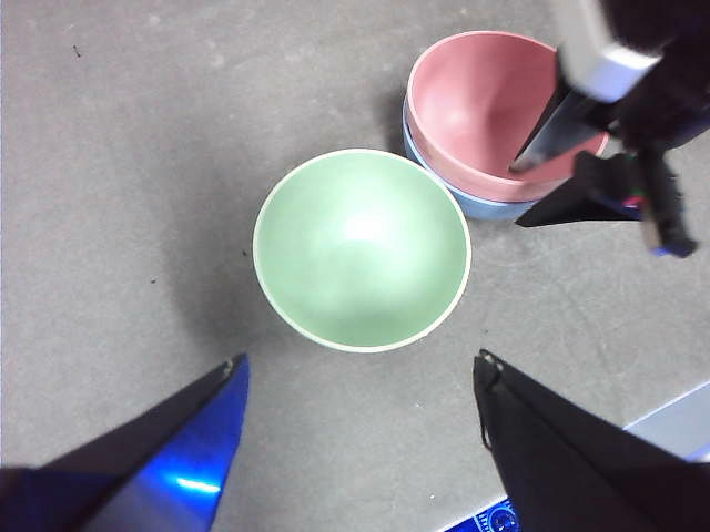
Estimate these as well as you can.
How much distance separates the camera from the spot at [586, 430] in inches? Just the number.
3.5
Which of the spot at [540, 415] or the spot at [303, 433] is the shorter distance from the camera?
spot at [540, 415]
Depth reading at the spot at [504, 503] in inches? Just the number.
14.2
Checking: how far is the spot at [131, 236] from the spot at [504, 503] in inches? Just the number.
14.0
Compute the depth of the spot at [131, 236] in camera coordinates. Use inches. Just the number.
16.5
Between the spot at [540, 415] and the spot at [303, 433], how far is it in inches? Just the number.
11.9
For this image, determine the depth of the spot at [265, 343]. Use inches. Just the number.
15.5
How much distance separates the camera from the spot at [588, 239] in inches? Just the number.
17.4
